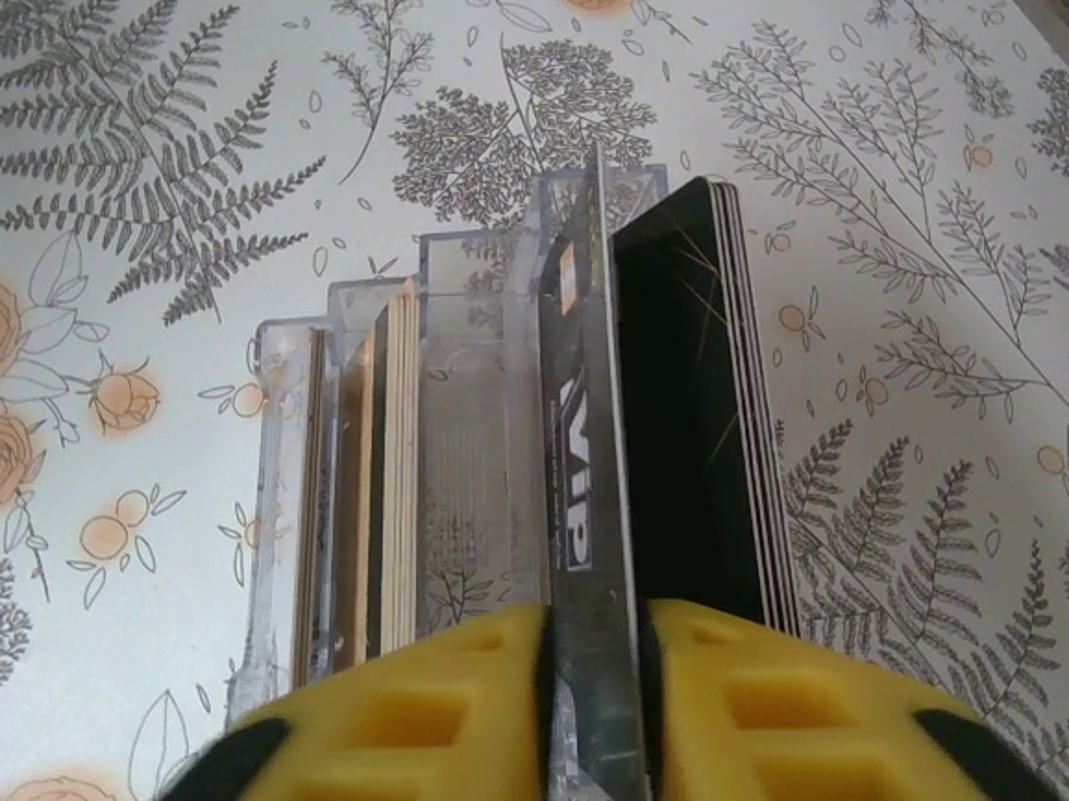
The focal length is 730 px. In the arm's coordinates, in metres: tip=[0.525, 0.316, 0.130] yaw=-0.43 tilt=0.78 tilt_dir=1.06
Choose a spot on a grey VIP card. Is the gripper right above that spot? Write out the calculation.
Grey VIP card: at (589, 528)
Where the gripper would land: (599, 635)
Offset right in the picture ≈ -0.002 m
Offset up in the picture ≈ 0.013 m
Picture right, in the arm's axes = (cos(yaw), sin(yaw)) = (cos(-0.43), sin(-0.43)) = (0.909, -0.417)
Picture up, in the arm's axes = (-sin(yaw), cos(yaw)) = (0.417, 0.909)
Move = offset right × picture right + offset up × picture up = -0.002 × (0.909, -0.417) + 0.013 × (0.417, 0.909) = (0.004, 0.013) m
New position = tip + move = (0.525, 0.316) + (0.004, 0.013) = (0.529, 0.329) m
Length of the move = √(0.004² + 0.013²) = 0.014 m
Lined up (within 0.02 m)? 0.014 < 0.02, so yes
